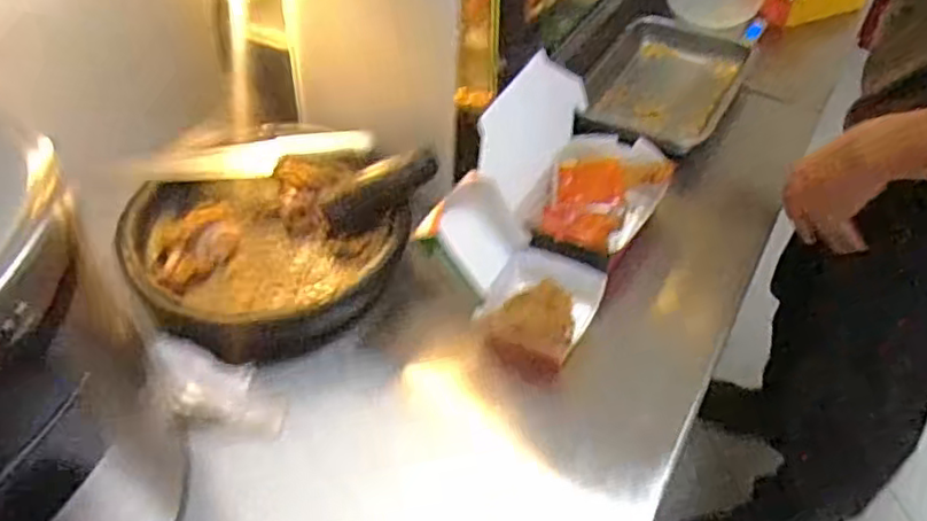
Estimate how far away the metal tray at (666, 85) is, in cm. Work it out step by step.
Endpoints: (598, 60), (729, 106)
True span ≈ 21.1 cm
Span in pixels = √((729 - 598)² + (106 - 60)²) = 139 px
Focal length ≈ 740 px
Depth = focal length × true span / span in pixels = 740 × 21.1 / 139 = 112.3 cm
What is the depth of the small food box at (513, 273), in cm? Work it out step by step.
Endpoints: (428, 213), (581, 338)
True span ≈ 21.3 cm
Span in pixels = √((581 - 428)² + (338 - 213)²) = 198 px
Depth = focal length × true span / span in pixels = 740 × 21.3 / 198 = 79.6 cm
